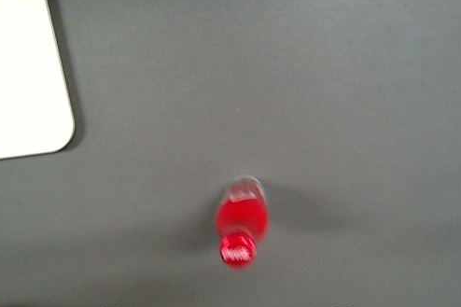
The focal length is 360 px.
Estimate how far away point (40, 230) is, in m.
0.46
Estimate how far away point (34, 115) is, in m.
0.42
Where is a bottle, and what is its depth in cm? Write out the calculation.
Location: (243, 217)
Edge pixels: (216, 222), (267, 222)
Size in the image = 267 - 216 = 51 px
Physical size ≈ 5.1 cm
Depth = focal length × physical size / size in the image = 360 × 5.1 / 51 = 36.0 cm
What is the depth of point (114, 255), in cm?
46.5
